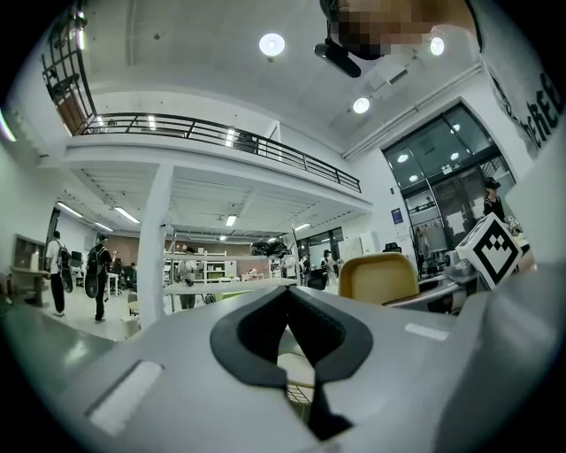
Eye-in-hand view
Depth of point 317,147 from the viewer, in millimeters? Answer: approx. 3826mm
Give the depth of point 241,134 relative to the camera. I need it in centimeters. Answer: approx. 235.4cm
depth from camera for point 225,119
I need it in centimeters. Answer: approx. 382.7cm
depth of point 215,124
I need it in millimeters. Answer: approx. 2041mm
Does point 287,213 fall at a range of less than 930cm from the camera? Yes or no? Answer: yes
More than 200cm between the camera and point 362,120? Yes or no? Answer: yes
